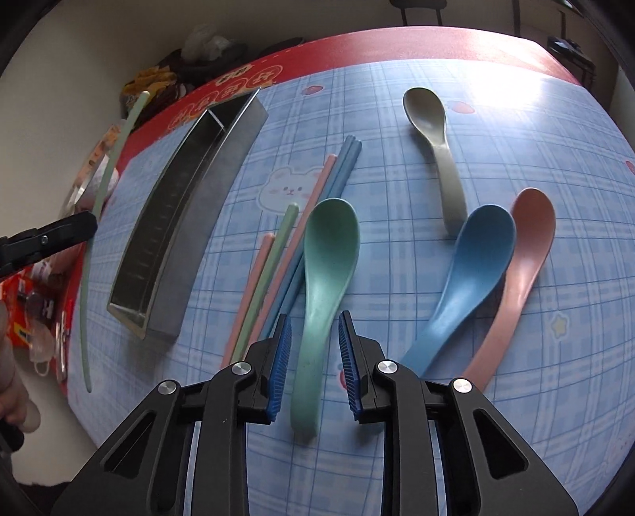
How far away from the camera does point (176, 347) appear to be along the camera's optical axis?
184 millimetres

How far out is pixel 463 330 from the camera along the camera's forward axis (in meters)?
0.117

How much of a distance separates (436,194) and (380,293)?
8.2cm

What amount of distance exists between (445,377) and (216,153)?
24.5 cm

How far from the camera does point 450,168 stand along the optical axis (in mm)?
134

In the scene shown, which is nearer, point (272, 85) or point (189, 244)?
point (189, 244)

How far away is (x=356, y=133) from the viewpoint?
0.200 metres

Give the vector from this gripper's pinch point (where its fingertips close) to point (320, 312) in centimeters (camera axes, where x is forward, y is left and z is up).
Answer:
(0.8, -0.3, 0.9)

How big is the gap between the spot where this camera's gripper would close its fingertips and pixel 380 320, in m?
0.039

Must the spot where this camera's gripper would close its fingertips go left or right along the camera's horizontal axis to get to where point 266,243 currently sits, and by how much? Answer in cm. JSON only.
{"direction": "left", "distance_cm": 3.5}

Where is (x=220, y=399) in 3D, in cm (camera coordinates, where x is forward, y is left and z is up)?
(6.3, 2.8, -4.1)

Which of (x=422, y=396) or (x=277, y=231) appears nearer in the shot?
(x=422, y=396)

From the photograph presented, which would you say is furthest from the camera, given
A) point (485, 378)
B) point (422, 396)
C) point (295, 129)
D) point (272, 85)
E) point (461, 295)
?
point (272, 85)

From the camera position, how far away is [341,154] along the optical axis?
185 mm

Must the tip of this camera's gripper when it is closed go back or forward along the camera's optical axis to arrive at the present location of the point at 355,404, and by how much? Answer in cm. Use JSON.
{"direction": "back", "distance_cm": 6.0}

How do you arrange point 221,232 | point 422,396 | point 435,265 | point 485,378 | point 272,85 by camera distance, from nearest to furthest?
point 422,396
point 485,378
point 435,265
point 221,232
point 272,85

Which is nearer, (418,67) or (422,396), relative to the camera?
(422,396)

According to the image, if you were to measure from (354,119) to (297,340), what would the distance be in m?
0.205

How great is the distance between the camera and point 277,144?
0.231m

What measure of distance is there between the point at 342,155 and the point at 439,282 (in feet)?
0.402

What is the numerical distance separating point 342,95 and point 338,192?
15.0 centimetres

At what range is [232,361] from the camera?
157 mm

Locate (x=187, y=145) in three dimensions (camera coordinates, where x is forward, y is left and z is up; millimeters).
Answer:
(251, 155, 146)

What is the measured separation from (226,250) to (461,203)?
18.2cm

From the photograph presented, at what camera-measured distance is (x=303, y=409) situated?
0.115 metres

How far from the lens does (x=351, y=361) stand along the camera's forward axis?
8.5 cm

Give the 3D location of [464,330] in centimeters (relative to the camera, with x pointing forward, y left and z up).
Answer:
(11.7, -8.6, -3.8)
